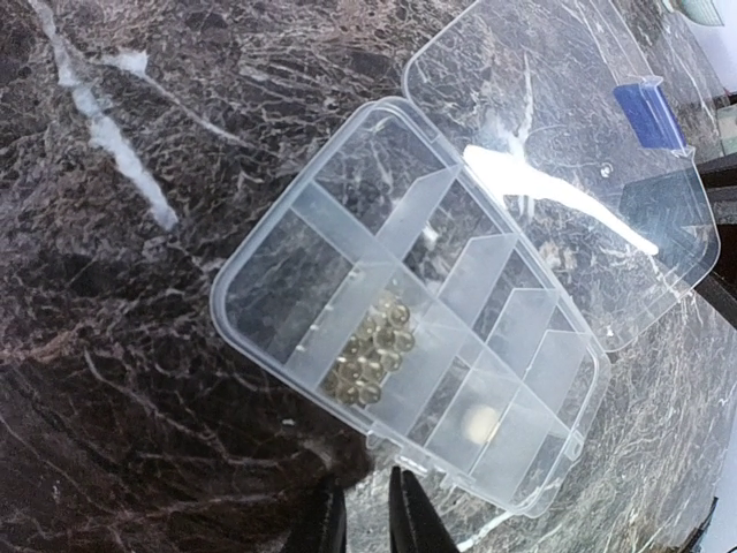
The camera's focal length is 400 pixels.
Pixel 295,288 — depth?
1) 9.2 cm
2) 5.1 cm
1) 9.2 cm
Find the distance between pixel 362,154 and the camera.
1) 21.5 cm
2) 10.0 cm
2) 10.0 cm
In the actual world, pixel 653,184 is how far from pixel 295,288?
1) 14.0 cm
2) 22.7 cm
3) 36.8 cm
2) 22.7 cm
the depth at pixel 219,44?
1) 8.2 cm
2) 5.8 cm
1) 8.2 cm
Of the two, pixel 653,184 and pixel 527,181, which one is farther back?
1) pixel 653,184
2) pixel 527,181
1) pixel 653,184
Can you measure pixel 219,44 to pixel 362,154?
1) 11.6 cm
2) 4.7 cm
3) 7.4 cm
2) 4.7 cm
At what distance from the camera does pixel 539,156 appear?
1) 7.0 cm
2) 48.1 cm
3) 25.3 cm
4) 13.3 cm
4) 13.3 cm
